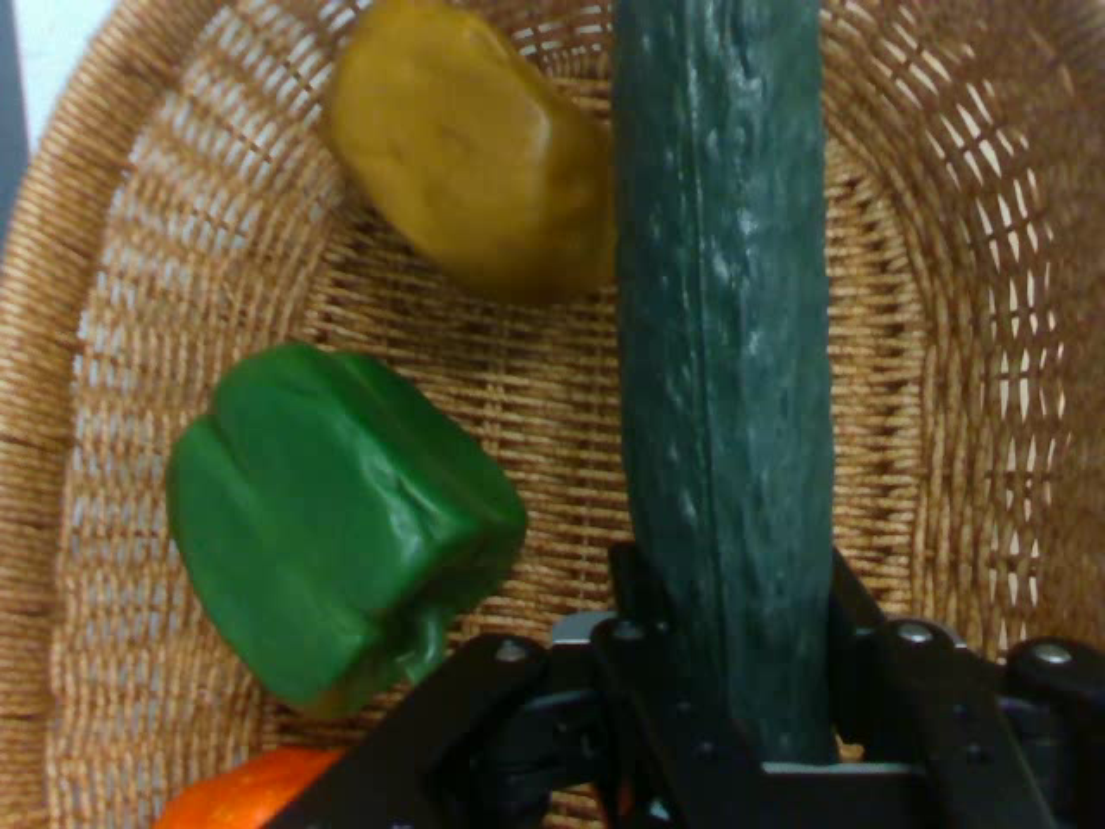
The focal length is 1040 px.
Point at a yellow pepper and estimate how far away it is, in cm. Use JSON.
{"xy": [475, 147], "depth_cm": 24.7}
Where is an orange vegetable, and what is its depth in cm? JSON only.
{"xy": [249, 790], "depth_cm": 25.2}
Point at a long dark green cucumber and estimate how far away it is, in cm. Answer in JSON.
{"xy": [727, 344], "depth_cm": 14.5}
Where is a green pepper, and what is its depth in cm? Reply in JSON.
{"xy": [337, 527], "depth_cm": 23.2}
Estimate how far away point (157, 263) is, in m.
0.283
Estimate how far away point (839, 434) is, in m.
0.269
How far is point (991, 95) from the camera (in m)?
0.235
